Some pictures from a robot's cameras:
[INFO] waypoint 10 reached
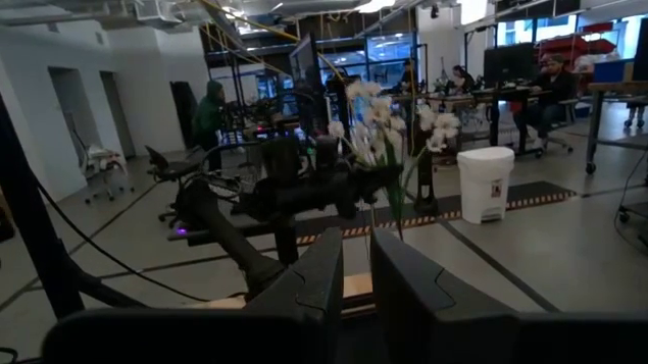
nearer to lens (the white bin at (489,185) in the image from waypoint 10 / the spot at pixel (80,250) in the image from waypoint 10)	white bin at (489,185) in the image from waypoint 10
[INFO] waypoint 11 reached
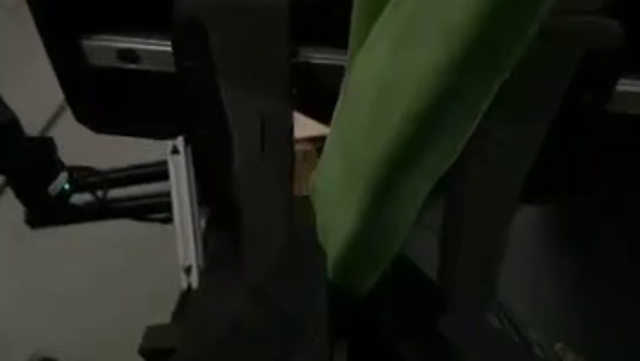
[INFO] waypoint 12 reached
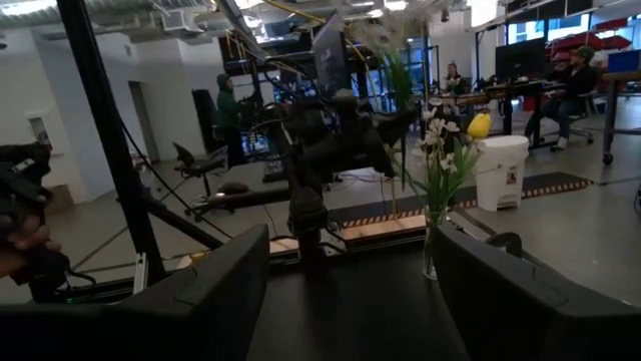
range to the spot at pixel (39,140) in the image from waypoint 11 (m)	0.68
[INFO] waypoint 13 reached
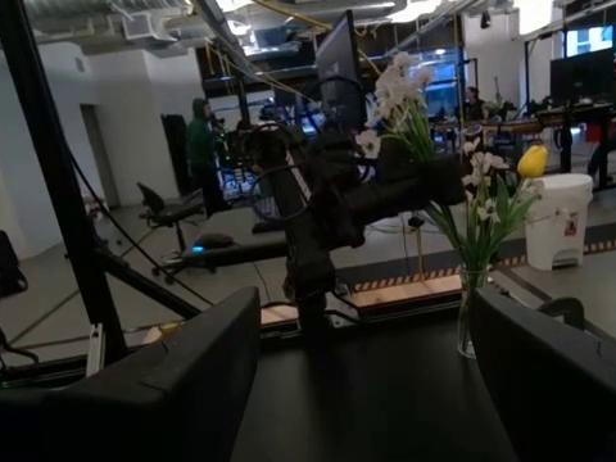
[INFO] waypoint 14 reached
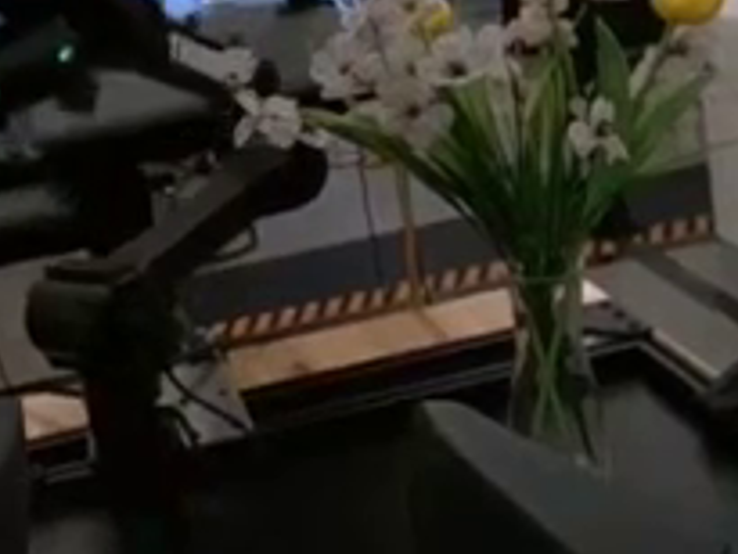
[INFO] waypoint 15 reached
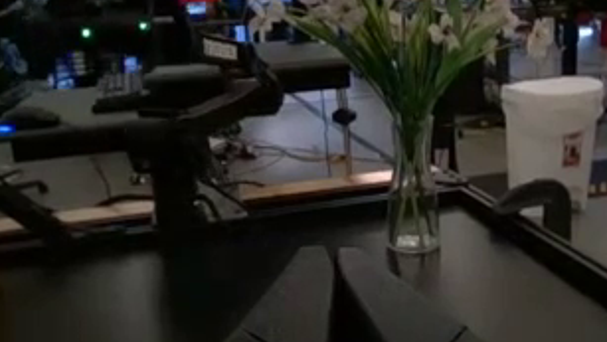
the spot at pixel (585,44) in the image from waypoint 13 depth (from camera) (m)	4.95
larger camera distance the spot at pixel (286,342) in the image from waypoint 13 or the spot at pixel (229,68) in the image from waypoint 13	spot at pixel (229,68) in the image from waypoint 13
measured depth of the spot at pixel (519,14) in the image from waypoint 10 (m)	5.31
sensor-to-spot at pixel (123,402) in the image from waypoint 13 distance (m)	0.05
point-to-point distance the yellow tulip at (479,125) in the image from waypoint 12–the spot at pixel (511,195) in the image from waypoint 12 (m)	2.68
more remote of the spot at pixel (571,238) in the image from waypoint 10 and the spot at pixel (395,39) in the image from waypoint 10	spot at pixel (395,39) in the image from waypoint 10
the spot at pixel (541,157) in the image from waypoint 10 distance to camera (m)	4.46
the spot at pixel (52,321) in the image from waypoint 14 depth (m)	0.76
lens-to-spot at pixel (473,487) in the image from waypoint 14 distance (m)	0.09
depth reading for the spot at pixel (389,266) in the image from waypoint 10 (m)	0.08
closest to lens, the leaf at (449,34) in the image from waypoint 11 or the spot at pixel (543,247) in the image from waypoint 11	leaf at (449,34) in the image from waypoint 11
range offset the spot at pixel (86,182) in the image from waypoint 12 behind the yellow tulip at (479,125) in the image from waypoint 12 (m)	4.36
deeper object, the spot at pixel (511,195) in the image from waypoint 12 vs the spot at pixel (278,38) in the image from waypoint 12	spot at pixel (278,38) in the image from waypoint 12
